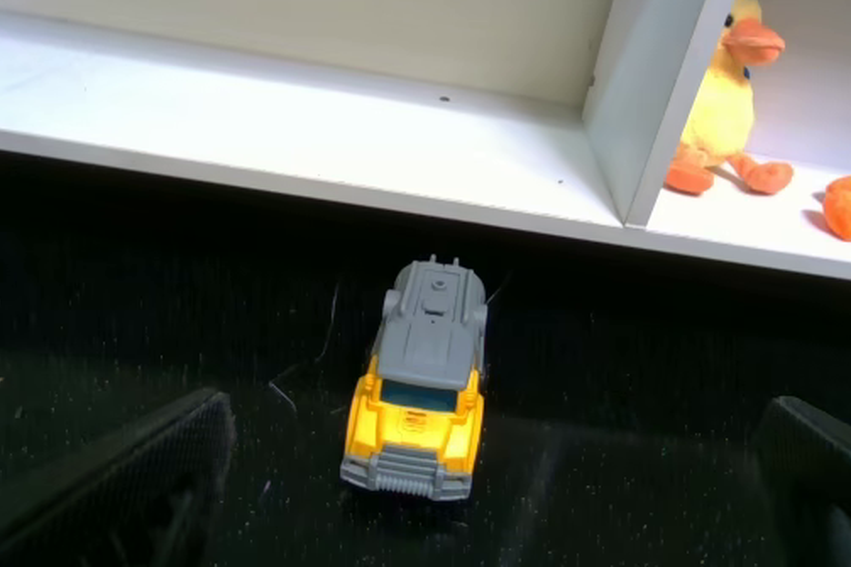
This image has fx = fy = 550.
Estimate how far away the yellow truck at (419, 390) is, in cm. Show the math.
Actual size ≈ 10.8 cm
Edge pixels: (403, 492), (441, 265)
Apparent size = √((441 − 403)² + (492 − 265)²) = 230 px
Depth = focal length × actual size / apparent size = 550 × 10.8 / 230 = 25.8 cm
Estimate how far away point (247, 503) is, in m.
0.236
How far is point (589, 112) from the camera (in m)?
0.417
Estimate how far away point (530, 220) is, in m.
0.304
